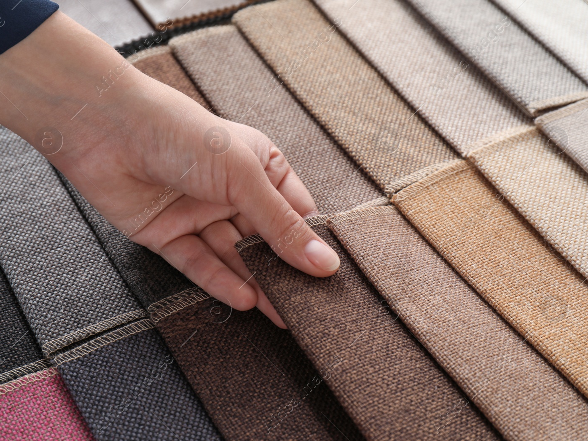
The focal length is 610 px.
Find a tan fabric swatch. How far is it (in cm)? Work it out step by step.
Location: (271, 114)
Edge pixels: (188, 33), (360, 203)
Span in pixels = √((360 − 188)² + (203 − 33)²) = 242 px
True span ≈ 14.0 cm
Distance = focal length × true span / span in pixels = 610 × 14.0 / 242 = 35.3 cm
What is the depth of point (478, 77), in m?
0.36
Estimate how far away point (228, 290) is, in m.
0.29
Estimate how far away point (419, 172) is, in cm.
32.0
